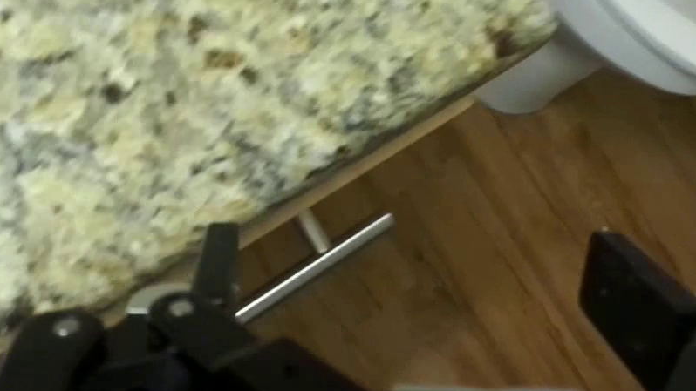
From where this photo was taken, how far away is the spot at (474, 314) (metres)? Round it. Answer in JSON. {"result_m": 1.18}
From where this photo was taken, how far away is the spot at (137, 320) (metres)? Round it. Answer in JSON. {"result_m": 0.12}
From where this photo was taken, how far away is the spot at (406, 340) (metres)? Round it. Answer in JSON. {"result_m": 1.12}
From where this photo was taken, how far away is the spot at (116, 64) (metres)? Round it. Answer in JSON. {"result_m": 0.20}
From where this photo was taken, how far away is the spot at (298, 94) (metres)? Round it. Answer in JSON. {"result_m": 0.23}
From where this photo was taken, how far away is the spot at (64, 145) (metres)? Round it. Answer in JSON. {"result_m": 0.19}
